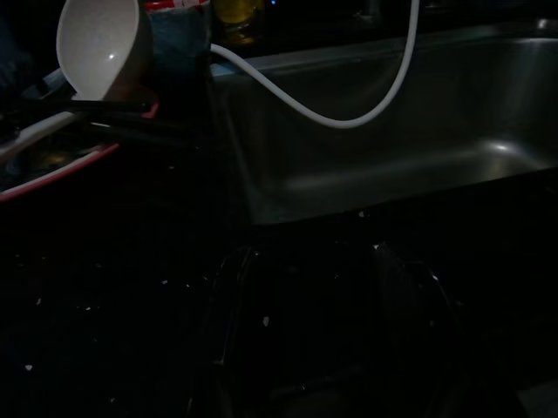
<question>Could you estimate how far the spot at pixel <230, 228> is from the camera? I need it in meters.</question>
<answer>Depth: 0.131 m.</answer>
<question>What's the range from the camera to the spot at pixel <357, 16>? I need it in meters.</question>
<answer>Roughly 0.552 m.</answer>
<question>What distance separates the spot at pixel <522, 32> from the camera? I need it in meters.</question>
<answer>Around 0.542 m.</answer>
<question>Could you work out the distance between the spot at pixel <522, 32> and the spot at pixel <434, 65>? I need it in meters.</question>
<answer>About 0.148 m apart.</answer>
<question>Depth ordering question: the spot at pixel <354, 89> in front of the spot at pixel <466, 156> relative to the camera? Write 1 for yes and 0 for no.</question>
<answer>1</answer>
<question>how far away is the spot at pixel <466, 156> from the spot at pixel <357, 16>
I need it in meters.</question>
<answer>About 0.299 m, straight-line.</answer>
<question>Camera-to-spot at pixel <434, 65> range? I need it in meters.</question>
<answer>Roughly 0.536 m from the viewpoint.</answer>
